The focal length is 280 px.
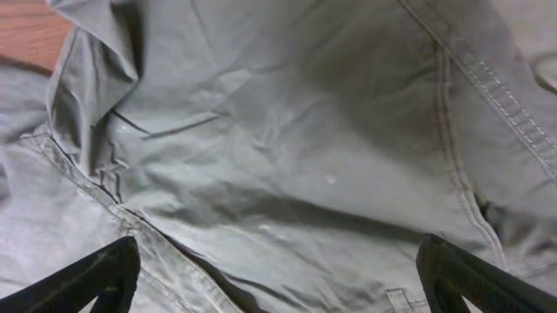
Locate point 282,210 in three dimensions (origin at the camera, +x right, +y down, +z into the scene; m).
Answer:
(0.006, 0.048, 0.243)

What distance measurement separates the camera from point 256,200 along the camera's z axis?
248 mm

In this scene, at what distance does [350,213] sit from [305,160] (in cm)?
5.7

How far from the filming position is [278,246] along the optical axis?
243 mm

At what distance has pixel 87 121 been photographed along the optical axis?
26.9cm

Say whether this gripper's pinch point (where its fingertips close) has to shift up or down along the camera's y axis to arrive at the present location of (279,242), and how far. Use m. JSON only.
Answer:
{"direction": "down", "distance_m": 0.040}

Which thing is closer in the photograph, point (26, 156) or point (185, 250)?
point (185, 250)

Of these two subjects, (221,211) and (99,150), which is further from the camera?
(99,150)

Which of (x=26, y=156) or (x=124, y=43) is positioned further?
(x=26, y=156)

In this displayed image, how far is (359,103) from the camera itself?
0.224m

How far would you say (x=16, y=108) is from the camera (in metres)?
0.282

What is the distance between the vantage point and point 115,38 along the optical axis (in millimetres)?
254

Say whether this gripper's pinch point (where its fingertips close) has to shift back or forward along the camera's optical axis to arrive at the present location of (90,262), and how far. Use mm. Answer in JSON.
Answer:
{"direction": "back", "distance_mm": 21}

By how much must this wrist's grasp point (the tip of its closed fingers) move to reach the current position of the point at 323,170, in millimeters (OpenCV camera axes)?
(40, -22, 140)

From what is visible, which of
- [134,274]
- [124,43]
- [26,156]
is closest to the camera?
[134,274]

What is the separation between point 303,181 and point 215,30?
151 mm

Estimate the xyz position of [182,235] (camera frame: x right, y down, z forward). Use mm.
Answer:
(-86, 74, 260)

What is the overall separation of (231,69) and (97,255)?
199 millimetres

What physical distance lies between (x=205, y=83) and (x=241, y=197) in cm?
10.8

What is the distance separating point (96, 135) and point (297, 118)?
19.6cm

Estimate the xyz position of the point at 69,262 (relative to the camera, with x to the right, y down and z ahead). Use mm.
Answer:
(-207, 107, 279)

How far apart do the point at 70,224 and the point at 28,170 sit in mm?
72

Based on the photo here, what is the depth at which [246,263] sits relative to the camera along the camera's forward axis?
252mm

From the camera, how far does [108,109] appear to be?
267 mm

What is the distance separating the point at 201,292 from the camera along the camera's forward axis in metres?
0.260

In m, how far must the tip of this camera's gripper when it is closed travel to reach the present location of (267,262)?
0.165

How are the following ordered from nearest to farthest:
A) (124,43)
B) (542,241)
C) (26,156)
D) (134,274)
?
(134,274)
(542,241)
(124,43)
(26,156)
